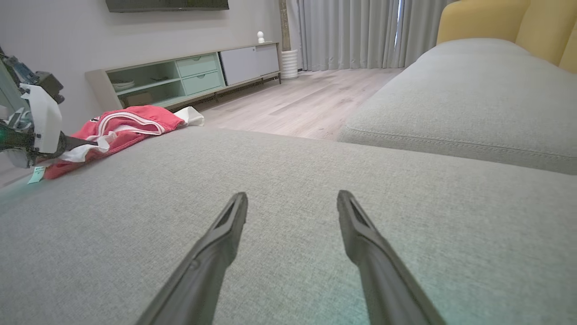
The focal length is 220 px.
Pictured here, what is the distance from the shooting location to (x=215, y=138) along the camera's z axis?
379 millimetres

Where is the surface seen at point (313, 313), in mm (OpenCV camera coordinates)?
(13, 67, 111)

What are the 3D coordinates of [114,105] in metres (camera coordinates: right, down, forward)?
(-1.286, -0.554, 1.603)

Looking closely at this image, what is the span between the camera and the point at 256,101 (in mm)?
2252

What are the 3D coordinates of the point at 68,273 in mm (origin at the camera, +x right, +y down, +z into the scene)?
(-163, 69, 157)

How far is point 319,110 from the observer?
175.1 cm

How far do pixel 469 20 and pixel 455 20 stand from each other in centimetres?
10.4

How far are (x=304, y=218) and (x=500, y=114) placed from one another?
0.431 meters

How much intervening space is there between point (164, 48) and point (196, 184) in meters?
2.450

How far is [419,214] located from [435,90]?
48.0cm

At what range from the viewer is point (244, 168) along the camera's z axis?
10.06 inches

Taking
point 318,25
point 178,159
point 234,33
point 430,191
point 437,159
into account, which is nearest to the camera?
point 430,191

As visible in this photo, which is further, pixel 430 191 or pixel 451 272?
pixel 430 191

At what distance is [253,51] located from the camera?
96.03 inches

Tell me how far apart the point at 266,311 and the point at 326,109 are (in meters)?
1.778

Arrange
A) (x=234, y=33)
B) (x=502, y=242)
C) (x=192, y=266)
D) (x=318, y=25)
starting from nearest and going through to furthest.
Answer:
(x=192, y=266) < (x=502, y=242) < (x=234, y=33) < (x=318, y=25)

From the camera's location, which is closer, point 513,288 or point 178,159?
point 513,288

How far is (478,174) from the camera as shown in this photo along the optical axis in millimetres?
206

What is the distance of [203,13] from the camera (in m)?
2.250

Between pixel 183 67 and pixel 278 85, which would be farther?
pixel 278 85

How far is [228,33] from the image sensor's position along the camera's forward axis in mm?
2534

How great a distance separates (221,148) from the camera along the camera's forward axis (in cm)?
32.4

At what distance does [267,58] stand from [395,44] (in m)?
1.724
